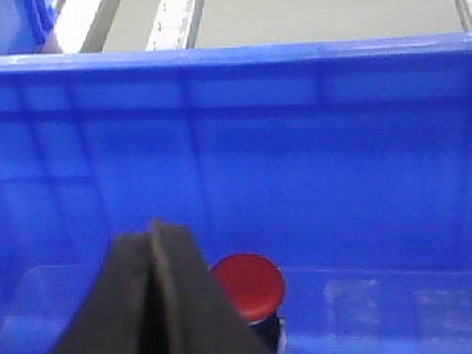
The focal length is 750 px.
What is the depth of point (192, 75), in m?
0.391
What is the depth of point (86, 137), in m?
0.430
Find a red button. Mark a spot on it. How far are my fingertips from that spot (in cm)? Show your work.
Where the fingertips would meet: at (155, 287), depth ≈ 11.7 cm
Red button: at (252, 281), depth ≈ 37.6 cm
Ahead = object depth - fingertip depth = 37.6 - 11.7 = 25.9 cm
Right of the fingertips ≈ 5.5 cm
Down from the fingertips ≈ 6.8 cm
Straight-line distance = √(ahead² + right² + down²) = √(25.9² + 5.5² + 6.8²) = 27.3 cm
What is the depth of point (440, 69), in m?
0.364
